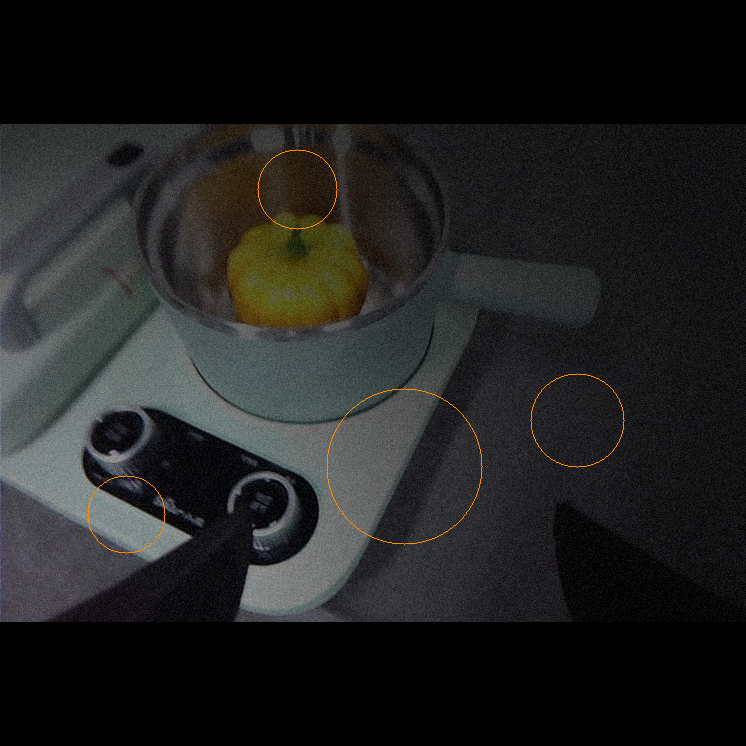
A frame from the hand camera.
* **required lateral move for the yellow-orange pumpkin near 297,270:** left
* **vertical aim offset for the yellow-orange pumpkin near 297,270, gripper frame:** 2.4 centimetres up
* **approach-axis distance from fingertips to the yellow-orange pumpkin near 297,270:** 20.1 centimetres
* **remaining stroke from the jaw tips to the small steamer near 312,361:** 14.4 centimetres
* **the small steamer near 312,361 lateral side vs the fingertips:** left
